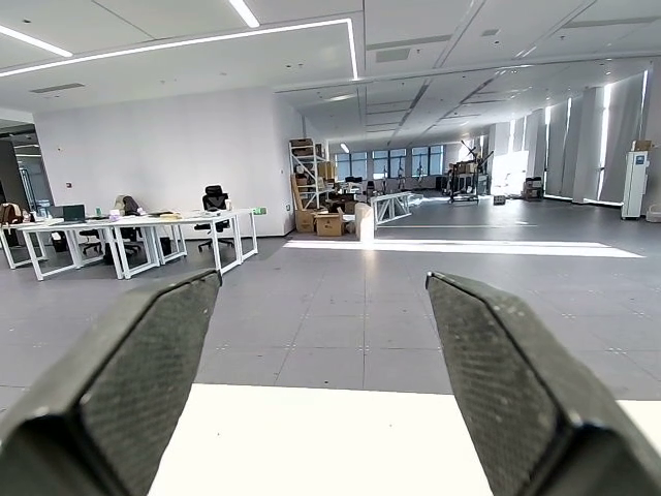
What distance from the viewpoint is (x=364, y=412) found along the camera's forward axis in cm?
45.6

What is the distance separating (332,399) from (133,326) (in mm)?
476

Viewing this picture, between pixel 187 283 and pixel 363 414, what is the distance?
43.9cm

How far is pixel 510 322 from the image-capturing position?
0.061 m

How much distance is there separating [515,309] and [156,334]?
0.242 feet

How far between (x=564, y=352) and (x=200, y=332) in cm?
8.7

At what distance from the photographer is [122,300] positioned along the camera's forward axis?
6.5 cm

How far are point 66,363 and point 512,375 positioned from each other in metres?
0.080

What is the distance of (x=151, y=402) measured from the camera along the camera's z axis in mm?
67

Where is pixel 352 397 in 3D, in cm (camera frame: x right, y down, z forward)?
(3.6, 20.9, 49.0)

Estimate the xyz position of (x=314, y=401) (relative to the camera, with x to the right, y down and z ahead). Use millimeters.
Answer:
(-24, 214, 487)

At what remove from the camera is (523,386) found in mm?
57

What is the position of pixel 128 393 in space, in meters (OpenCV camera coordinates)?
(-0.038, 0.025, 0.060)

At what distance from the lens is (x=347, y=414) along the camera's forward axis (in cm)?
45.4

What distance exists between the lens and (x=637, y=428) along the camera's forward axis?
2.05 inches

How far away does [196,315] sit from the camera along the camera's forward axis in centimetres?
8.2

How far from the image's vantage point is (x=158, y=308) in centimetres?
6.5
